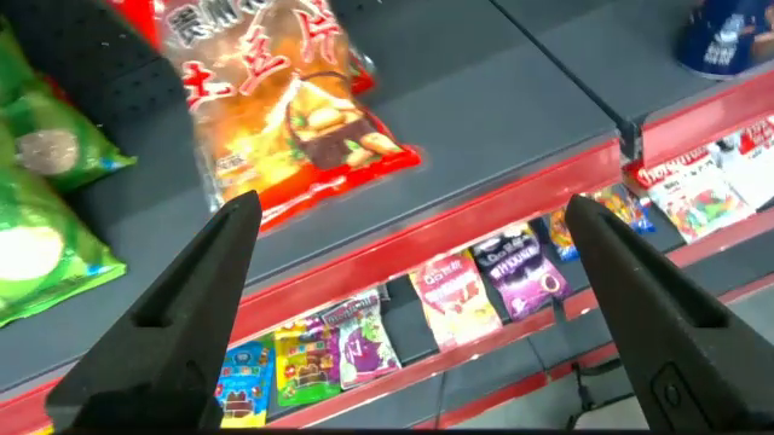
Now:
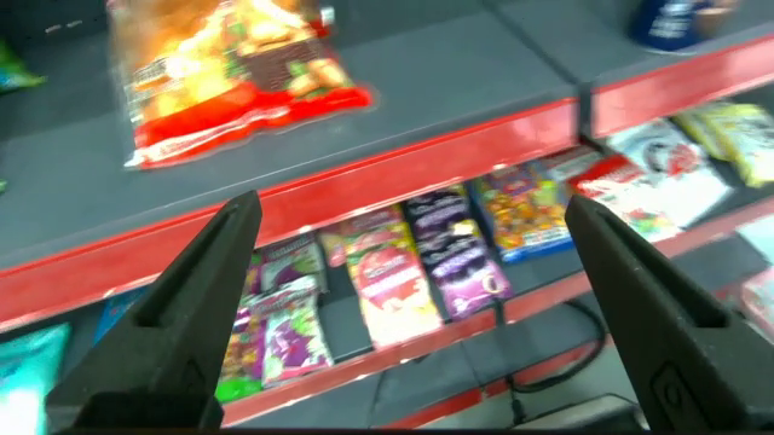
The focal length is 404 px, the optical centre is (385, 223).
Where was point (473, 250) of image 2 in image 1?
[528, 250]
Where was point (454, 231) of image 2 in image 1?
[507, 231]
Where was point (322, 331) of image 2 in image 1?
[388, 338]
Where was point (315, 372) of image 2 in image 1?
[387, 374]
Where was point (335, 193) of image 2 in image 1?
[396, 253]
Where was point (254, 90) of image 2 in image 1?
[317, 168]
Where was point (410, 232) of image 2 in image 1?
hidden
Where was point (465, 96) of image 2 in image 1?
[508, 146]
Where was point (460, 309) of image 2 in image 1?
[519, 310]
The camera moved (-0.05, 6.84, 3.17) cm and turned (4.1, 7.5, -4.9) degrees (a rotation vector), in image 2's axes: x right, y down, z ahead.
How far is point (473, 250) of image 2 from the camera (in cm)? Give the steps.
In image 1: (528, 250)
Lens distortion: small
Without the rotation = (528, 250) rotated by (-4.1, -7.5, 4.9) degrees = (468, 287)
Shift in y = 287 - 250 = 37 px
Pixels from centre = 287 - 223 = 64 px
Depth = (focal length · move down - pixels from centre · move ahead) / shift = (404 · 6.84 - 64 · 3.17) / 37 = (2763.36 - 202.88) / 37 = 2560.48 / 37 = 69.2 cm
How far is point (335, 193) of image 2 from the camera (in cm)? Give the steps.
In image 1: (396, 253)
Lens distortion: small
Without the rotation = (396, 253) rotated by (-4.1, -7.5, 4.9) degrees = (339, 281)
Shift in y = 281 - 193 = 88 px
Pixels from centre = 281 - 223 = 58 px
Depth = (focal length · move down - pixels from centre · move ahead) / shift = (404 · 6.84 - 58 · 3.17) / 88 = (2763.36 - 183.86) / 88 = 2579.5 / 88 = 29.3 cm
